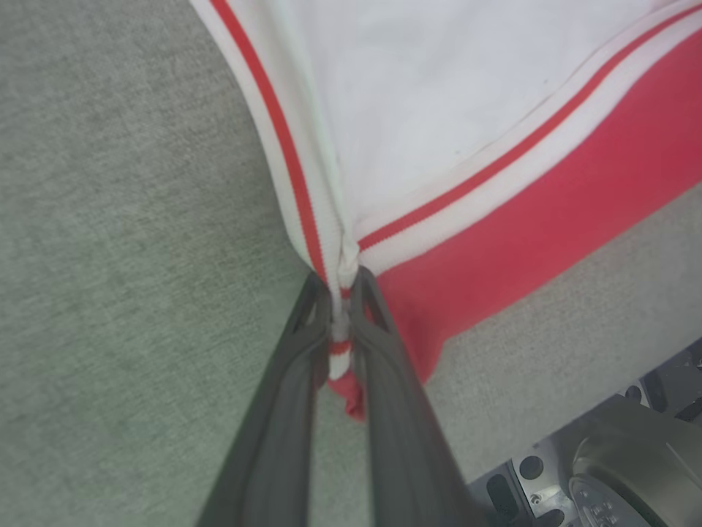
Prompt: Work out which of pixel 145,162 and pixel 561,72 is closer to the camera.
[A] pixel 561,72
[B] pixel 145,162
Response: B

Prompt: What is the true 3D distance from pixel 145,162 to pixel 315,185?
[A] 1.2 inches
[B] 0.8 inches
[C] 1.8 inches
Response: C

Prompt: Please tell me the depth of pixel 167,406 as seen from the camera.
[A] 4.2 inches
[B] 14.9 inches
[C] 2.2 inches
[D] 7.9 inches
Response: A

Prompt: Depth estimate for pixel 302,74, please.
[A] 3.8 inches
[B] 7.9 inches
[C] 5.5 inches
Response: A

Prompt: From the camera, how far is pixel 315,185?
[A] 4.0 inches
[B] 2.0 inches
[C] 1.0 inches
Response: A

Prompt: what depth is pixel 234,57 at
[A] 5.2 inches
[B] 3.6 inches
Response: B

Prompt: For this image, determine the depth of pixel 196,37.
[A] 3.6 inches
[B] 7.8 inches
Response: A

